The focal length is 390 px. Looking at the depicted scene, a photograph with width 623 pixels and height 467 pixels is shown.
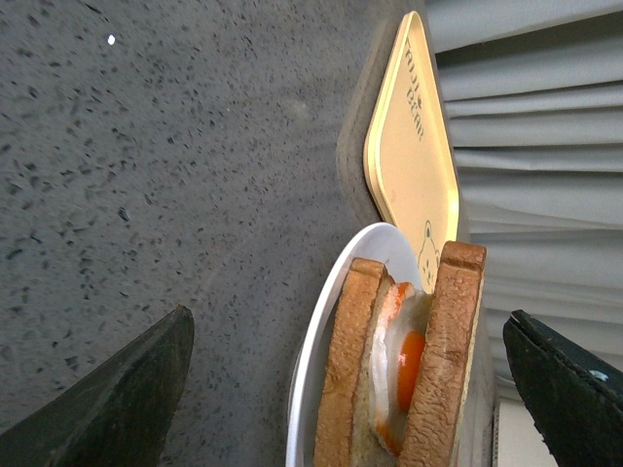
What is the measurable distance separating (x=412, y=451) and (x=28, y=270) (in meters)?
0.144

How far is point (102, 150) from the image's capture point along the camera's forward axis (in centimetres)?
10.4

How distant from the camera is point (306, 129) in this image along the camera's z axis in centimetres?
20.3

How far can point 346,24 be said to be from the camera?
0.252m

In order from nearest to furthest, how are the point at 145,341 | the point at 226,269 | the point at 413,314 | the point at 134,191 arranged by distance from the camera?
the point at 145,341, the point at 134,191, the point at 226,269, the point at 413,314

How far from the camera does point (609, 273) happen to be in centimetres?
71.1

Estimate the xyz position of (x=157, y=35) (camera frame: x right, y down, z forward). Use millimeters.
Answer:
(-48, -63, 120)

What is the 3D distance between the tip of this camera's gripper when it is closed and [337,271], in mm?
63

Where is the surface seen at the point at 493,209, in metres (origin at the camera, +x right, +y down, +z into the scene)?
(0.324, -0.051, 0.689)

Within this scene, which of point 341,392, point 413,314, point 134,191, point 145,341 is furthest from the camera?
point 413,314

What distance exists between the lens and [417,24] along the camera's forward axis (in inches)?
14.89

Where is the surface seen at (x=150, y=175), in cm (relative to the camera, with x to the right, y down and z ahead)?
(-4.9, -1.9, 11.7)

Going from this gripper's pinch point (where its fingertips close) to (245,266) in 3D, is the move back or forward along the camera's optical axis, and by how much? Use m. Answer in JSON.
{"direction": "forward", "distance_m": 0.057}

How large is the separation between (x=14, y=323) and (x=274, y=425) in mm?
120

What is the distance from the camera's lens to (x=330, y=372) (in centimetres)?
17.6

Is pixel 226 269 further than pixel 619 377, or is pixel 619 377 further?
pixel 226 269

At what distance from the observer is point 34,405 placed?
0.089 meters

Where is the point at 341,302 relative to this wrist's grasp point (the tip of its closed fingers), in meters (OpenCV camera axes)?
(0.005, 0.008, 0.080)

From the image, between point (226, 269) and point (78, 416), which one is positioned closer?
point (78, 416)

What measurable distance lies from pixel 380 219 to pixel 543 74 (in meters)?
0.352

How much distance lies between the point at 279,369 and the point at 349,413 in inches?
1.43

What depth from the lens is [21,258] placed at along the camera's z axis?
86mm

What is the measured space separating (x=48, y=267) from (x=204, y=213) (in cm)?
5.5

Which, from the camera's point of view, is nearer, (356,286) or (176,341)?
(176,341)

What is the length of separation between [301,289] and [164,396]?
11.4cm

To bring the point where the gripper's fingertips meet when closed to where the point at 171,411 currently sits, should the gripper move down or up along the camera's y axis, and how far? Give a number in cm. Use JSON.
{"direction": "down", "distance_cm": 1.9}

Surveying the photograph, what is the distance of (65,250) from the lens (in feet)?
0.310
